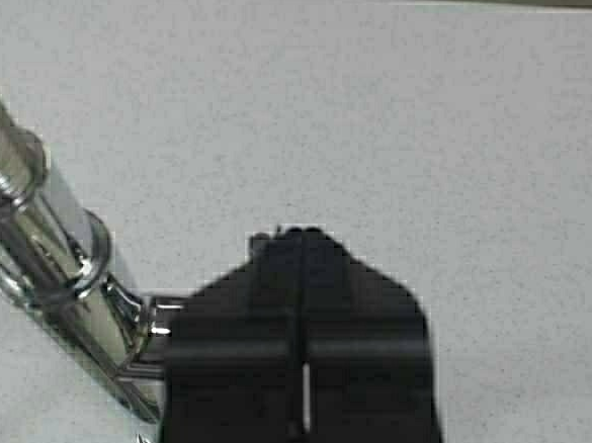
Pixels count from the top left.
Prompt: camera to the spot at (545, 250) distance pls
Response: 49 cm

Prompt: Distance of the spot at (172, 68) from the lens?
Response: 58 cm

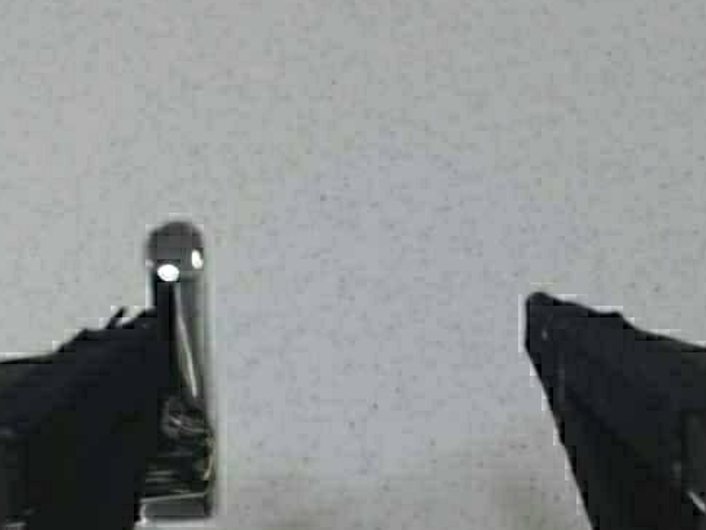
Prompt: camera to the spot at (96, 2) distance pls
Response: 52 cm

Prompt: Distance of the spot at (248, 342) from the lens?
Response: 40 cm

